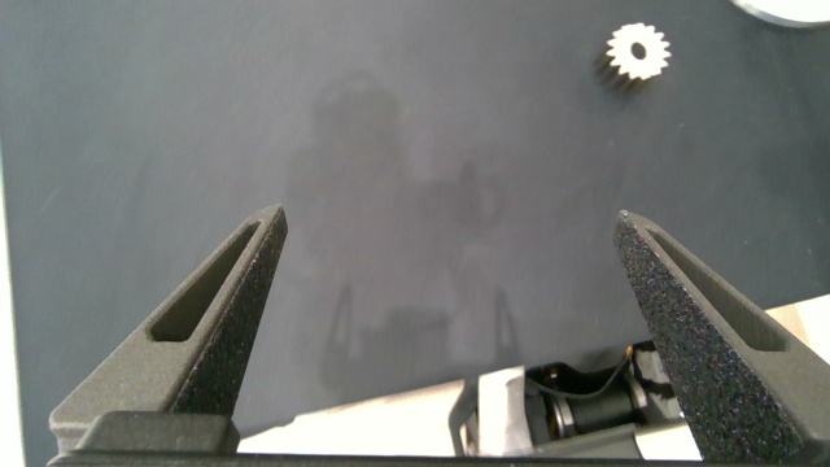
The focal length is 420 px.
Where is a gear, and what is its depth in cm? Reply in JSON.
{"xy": [638, 53], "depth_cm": 30.5}
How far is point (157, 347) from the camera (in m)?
0.074
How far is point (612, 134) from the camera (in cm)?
31.5
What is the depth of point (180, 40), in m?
0.315
